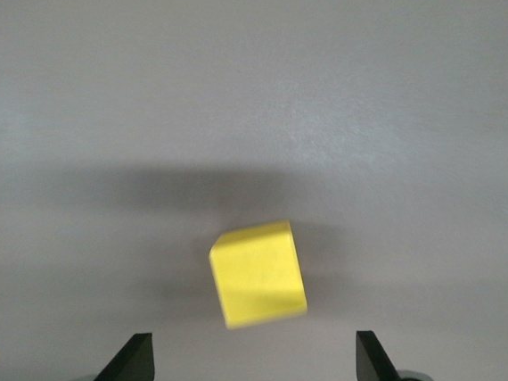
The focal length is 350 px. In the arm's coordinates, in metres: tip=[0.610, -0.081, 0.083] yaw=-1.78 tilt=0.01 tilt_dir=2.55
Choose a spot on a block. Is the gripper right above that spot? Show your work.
Block: at (258, 273)
Spot straight below the gripper: (258, 311)
Error right in the picture ≈ 0.001 m
Error up in the picture ≈ 0.023 m
Picture right, in the arm's axes = (cos(yaw), sin(yaw)) = (cos(-1.78), sin(-1.78)) = (-0.208, -0.978)
Picture up, in the arm's axes = (-sin(yaw), cos(yaw)) = (0.978, -0.208)
Move = error right × picture right + error up × picture up = 0.001 × (-0.208, -0.978) + 0.023 × (0.978, -0.208) = (0.022, -0.006) m
New position = tip + move = (0.610, -0.081) + (0.022, -0.006) = (0.632, -0.087) m
Length of the move = √(0.022² + (-0.006)²) = 0.023 m
Lined up (within 0.02 m)? 0.023 ≥ 0.02, so no
